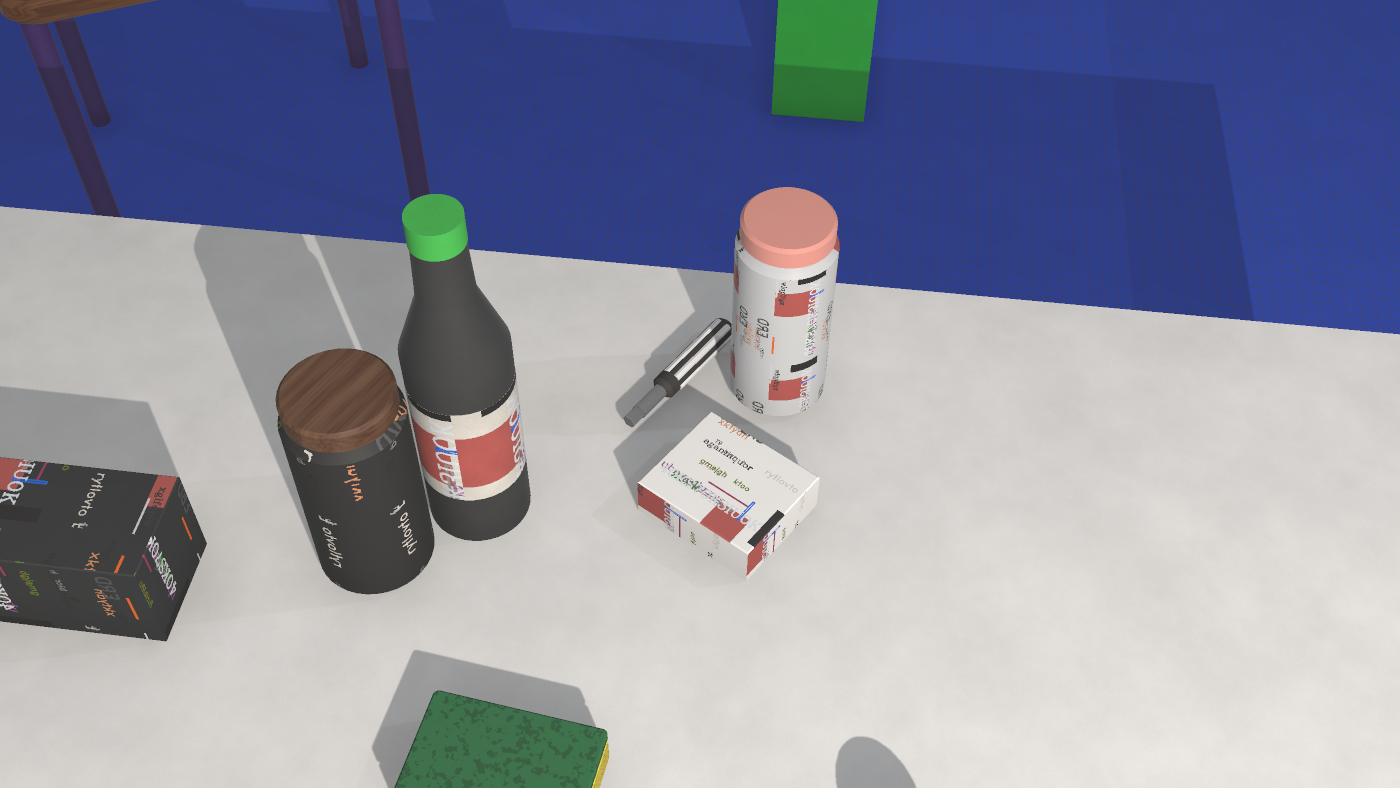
### Guess how far the jar near 783,300 is from the lens. Report lengths in cm. No need to be exact. Answer in JSON.
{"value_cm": 86}

### How far away does the bottle near 460,381 sit from the point where this was shot (cm)? No need to be exact. Answer in JSON.
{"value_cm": 78}

### What is the distance between the box near 728,494 and the screwdriver near 683,367, measured point to point (cm)? No need to be exact. Answer in JSON.
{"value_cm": 11}

### How far from the jar near 783,300 is the bottle near 460,381 (cm)? No need to be exact. Answer in JSON.
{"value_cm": 20}

### How far away from the viewer does point 82,542 sit (cm)? No need to be exact. Answer in JSON.
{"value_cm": 80}

### Tell me the distance between the camera and point 281,396. Report lengths in cm. No need to be exact. Answer in JSON.
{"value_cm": 77}

### Compare the depth of the box near 728,494 and point 546,206; which is closer to the camera? Answer in JSON.
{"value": "box near 728,494"}

